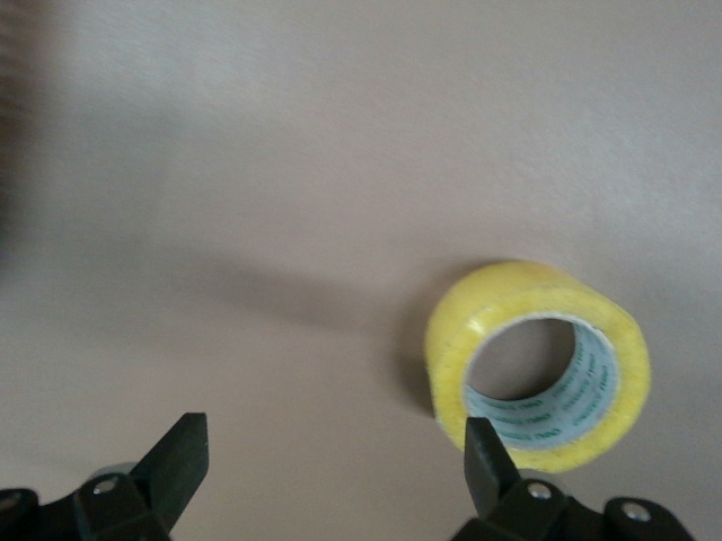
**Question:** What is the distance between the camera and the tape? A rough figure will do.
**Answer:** 26 centimeters

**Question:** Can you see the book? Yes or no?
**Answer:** no

